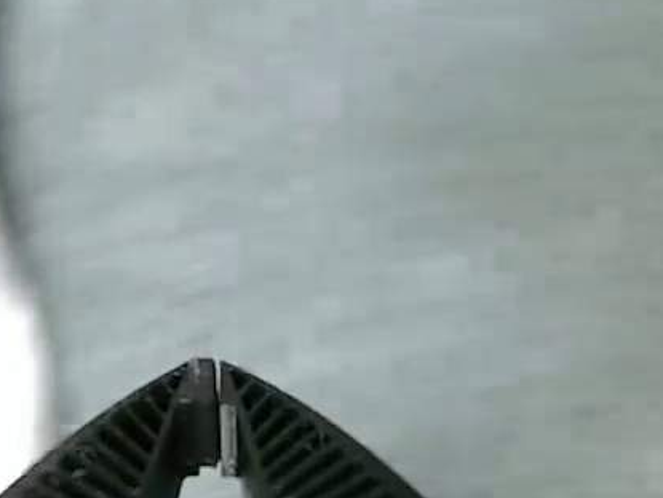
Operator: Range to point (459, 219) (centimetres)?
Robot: approximately 21.5 centimetres
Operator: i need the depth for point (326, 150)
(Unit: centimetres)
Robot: approximately 20.5 centimetres
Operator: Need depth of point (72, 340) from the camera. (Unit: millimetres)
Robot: approximately 208 millimetres
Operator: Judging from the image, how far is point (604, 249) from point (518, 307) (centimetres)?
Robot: approximately 2.9 centimetres
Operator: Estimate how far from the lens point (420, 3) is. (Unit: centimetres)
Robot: approximately 20.2 centimetres
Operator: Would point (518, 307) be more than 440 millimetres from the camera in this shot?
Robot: no
